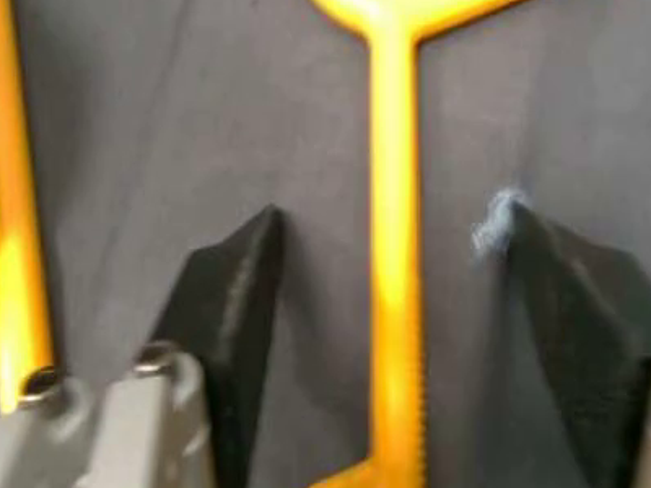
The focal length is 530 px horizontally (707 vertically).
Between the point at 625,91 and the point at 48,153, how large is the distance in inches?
6.56

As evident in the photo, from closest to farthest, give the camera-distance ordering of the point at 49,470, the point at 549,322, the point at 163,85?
the point at 49,470, the point at 549,322, the point at 163,85

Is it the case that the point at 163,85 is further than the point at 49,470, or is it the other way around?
the point at 163,85

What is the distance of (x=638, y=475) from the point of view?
0.295ft

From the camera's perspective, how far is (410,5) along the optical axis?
5.67 inches

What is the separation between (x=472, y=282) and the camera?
145 millimetres

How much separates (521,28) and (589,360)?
0.083 m

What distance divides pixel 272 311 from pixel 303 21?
0.223 feet

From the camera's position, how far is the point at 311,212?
149 mm

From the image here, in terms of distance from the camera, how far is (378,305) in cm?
13.6

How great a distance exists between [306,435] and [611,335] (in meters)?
0.080

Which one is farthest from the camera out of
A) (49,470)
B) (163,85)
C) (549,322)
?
(163,85)

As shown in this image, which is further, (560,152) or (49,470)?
(560,152)

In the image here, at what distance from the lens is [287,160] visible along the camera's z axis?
151 mm

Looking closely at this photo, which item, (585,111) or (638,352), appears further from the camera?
(585,111)

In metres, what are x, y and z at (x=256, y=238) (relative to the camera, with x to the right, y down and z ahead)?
(-0.015, -0.001, 0.118)

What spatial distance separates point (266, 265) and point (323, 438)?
44 millimetres

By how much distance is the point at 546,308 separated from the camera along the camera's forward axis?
0.115 meters

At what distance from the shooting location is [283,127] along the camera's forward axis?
152 millimetres

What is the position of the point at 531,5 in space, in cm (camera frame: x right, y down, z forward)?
(6.0, -5.2, 15.1)

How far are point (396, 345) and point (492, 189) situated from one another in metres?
0.045

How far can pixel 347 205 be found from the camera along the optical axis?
148 mm

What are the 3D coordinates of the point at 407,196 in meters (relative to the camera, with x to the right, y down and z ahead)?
(0.022, -0.010, 0.139)
